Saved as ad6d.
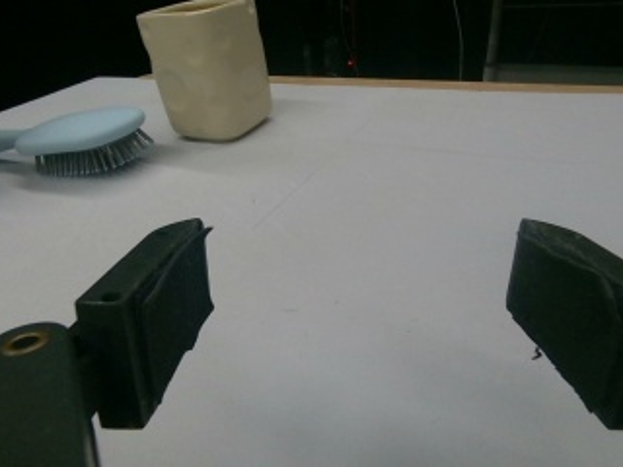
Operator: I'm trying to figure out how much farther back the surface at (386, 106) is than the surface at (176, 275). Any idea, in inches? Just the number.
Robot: 13.4
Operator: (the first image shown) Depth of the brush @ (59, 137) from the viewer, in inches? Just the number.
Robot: 13.2
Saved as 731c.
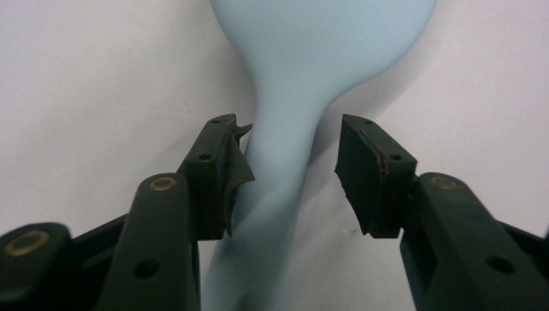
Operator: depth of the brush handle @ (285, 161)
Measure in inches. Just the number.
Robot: 3.4
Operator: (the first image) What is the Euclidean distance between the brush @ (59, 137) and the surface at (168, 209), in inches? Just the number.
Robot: 4.8
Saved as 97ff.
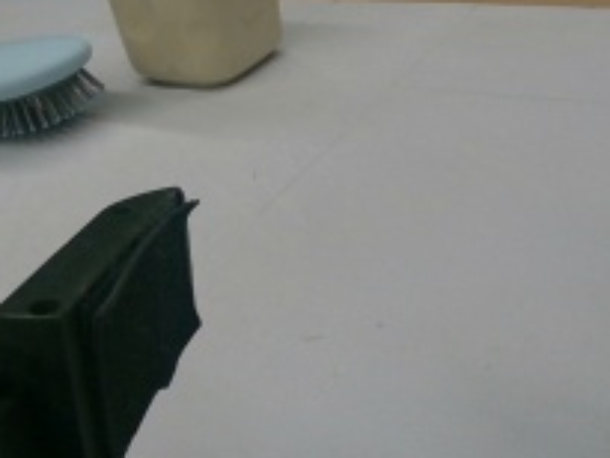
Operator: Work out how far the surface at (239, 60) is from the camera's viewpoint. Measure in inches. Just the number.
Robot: 15.3
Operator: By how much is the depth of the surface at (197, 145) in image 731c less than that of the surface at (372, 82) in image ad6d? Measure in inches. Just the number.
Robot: 18.3
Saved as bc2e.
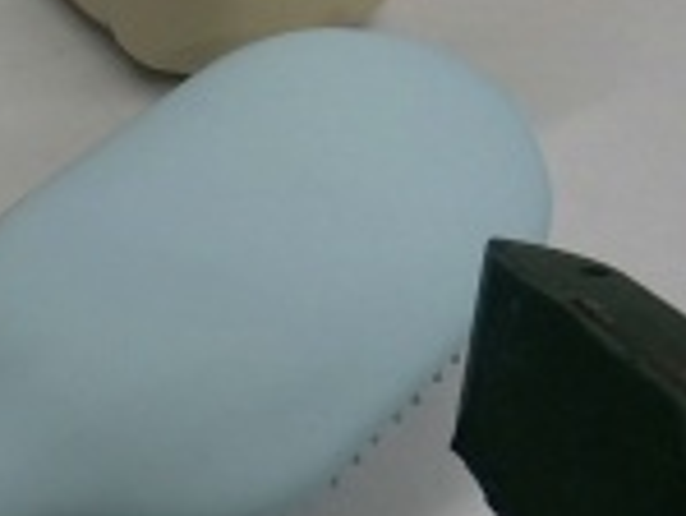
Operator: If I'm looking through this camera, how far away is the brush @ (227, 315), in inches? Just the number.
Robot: 6.1
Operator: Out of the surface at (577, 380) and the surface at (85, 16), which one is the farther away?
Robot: surface at (85, 16)
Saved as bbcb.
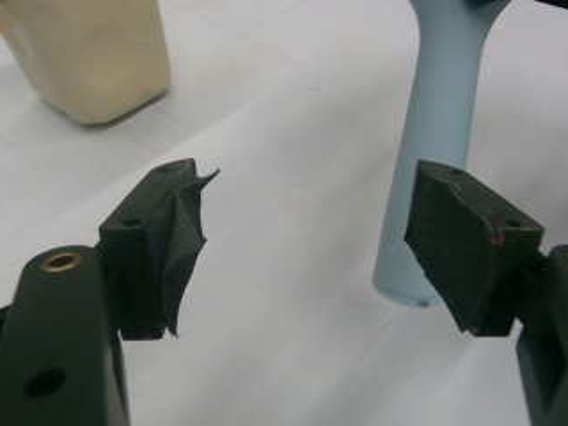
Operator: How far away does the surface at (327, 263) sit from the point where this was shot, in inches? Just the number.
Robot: 8.2
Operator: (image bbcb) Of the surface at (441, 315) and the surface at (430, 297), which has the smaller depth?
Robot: surface at (430, 297)
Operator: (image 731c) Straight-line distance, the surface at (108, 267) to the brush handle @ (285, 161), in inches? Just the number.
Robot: 2.1
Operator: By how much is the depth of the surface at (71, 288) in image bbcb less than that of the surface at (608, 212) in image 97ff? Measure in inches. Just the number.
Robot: 6.5
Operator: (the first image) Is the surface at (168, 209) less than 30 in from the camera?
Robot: Yes.
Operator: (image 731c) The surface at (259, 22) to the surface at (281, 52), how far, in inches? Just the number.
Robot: 0.4
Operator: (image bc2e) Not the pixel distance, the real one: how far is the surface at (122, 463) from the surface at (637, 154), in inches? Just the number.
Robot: 6.9
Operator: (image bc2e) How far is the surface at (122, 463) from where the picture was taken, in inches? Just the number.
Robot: 5.6
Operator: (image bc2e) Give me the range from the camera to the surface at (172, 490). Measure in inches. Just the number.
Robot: 5.6
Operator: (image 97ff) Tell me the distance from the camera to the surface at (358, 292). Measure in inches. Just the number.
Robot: 8.6
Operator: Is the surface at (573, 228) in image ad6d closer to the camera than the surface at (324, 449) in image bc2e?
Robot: No.
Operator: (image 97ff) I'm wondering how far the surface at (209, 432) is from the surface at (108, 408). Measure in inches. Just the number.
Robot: 4.4
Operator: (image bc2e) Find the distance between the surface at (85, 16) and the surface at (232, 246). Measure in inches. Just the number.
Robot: 4.7
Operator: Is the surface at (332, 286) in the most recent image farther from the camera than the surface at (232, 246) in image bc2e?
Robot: Yes.
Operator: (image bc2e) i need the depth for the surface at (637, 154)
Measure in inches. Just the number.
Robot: 10.7
